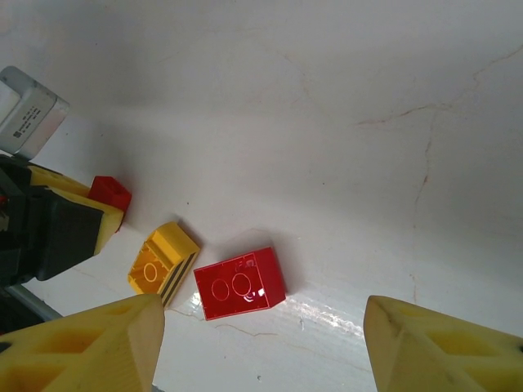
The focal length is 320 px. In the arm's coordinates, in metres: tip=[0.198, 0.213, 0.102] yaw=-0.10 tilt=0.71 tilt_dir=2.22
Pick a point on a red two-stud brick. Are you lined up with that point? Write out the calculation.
Red two-stud brick: pixel (243, 283)
Spot straight below the gripper: (349, 263)
Gap right in the picture: about -0.054 m
Gap up in the picture: about -0.013 m
Picture right, in the arm's axes = (cos(yaw), sin(yaw)) = (cos(-0.10), sin(-0.10)) = (0.995, -0.100)
Picture up, in the arm's axes = (-sin(yaw), cos(yaw)) = (0.100, 0.995)
Move = gap right * picture right + gap up * picture up = -0.054 * (0.995, -0.100) + (-0.013) * (0.100, 0.995) = (-0.055, -0.008) m
Target = tip + move = (0.198, 0.213) + (-0.055, -0.008) = (0.143, 0.205) m
Distance to move = sqrt((-0.055)^2 + (-0.008)^2) = 0.056 m
Lined up (within 0.02 m)? 0.056 >= 0.02, so no
